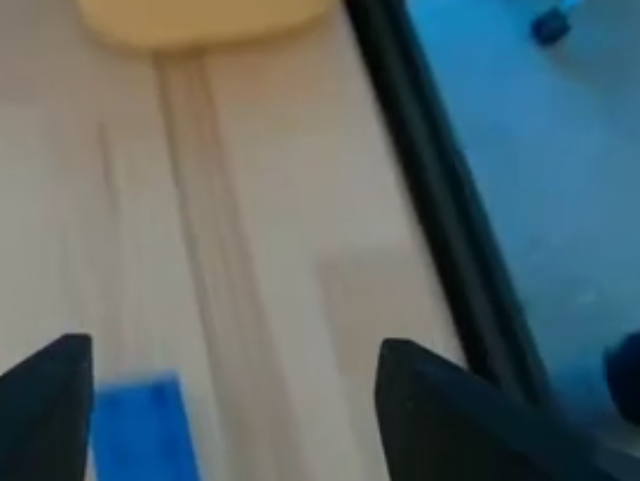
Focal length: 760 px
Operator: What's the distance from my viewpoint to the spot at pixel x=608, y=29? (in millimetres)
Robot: 1546 mm.
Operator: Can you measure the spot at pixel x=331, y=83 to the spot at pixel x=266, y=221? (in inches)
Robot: 3.1 in.
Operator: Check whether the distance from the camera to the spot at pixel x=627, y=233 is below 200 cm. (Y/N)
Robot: Y.
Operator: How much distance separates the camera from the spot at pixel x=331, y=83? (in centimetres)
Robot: 34.5 cm.
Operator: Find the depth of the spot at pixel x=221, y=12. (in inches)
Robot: 12.5 in.
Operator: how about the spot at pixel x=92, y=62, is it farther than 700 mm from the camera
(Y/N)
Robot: N.
